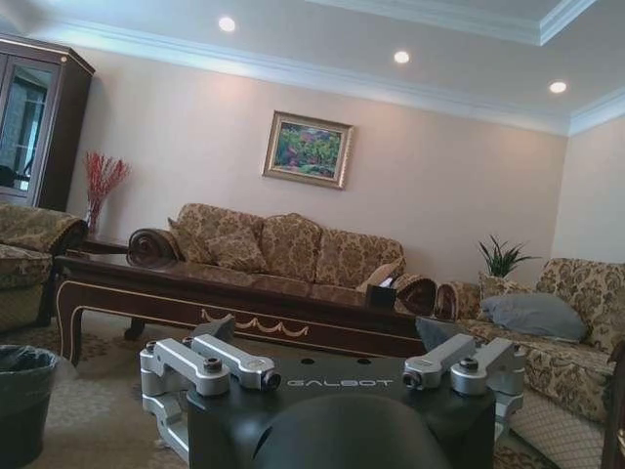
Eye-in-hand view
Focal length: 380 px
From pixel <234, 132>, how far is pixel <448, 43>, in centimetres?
206.5 cm.
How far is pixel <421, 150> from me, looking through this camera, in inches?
151.6 in.
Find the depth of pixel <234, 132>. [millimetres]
3783 mm.
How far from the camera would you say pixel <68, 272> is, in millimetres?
1606 mm.
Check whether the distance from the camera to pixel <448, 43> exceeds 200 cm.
Yes.
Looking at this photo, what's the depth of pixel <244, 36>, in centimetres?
350.2 cm.
